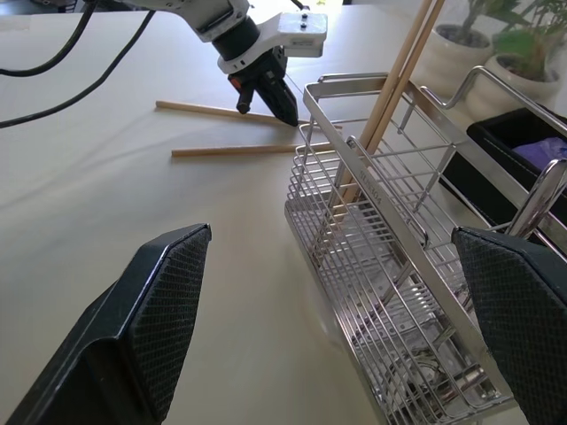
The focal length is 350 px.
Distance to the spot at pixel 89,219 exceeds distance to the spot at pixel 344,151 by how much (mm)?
106 mm
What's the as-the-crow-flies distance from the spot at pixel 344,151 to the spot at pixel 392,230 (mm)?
57 mm
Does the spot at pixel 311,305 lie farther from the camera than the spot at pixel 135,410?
yep
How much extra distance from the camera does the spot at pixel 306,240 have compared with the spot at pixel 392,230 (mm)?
146 mm
